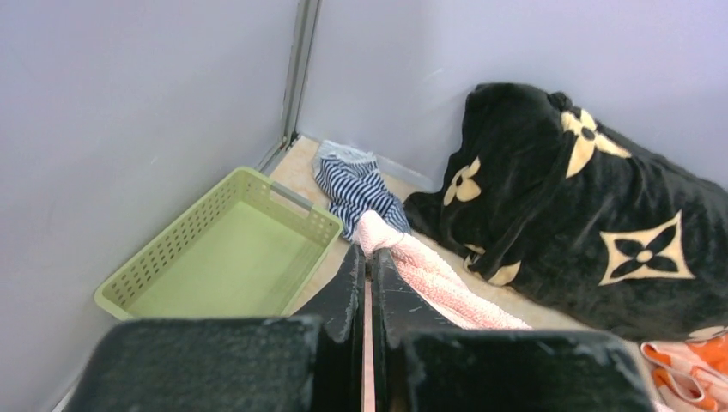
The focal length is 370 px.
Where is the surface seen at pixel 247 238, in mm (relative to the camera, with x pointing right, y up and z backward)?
(-211, -55, -638)

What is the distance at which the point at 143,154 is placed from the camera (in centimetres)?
42.6

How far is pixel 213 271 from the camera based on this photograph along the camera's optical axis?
1.911 feet

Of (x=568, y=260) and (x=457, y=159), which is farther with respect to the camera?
(x=457, y=159)

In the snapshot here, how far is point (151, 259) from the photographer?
19.96 inches

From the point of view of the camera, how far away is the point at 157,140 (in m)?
0.440

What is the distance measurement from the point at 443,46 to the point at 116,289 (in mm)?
629

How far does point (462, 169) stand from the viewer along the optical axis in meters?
0.683

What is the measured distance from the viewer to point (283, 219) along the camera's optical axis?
0.666 meters

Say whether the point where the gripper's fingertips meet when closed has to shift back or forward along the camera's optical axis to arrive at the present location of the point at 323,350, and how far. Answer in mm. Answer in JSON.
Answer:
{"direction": "back", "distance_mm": 115}

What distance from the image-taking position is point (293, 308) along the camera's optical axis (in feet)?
1.927

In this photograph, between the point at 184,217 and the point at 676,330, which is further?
the point at 676,330

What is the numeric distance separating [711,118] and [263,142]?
80.1 cm

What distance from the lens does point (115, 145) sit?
14.92 inches

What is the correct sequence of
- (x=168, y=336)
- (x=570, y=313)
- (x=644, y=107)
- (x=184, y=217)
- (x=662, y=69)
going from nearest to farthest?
(x=168, y=336)
(x=184, y=217)
(x=662, y=69)
(x=644, y=107)
(x=570, y=313)

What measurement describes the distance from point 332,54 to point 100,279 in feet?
1.799

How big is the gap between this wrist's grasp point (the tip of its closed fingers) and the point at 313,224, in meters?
0.503

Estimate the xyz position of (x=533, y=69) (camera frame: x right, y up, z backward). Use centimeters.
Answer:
(28.4, 23.6, -64.0)

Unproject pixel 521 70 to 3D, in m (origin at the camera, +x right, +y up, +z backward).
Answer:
(0.265, 0.237, -0.645)

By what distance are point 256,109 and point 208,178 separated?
15.5 cm

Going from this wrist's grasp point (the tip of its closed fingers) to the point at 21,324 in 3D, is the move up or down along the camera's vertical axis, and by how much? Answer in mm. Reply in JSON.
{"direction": "down", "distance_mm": 98}

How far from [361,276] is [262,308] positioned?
1.673 ft

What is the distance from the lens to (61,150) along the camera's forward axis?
0.319 m

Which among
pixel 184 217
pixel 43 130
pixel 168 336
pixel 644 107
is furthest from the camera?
pixel 644 107

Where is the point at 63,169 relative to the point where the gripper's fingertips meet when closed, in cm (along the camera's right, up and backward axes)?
(-27.6, 5.2, -18.0)

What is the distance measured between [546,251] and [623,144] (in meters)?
0.218

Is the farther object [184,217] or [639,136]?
[639,136]
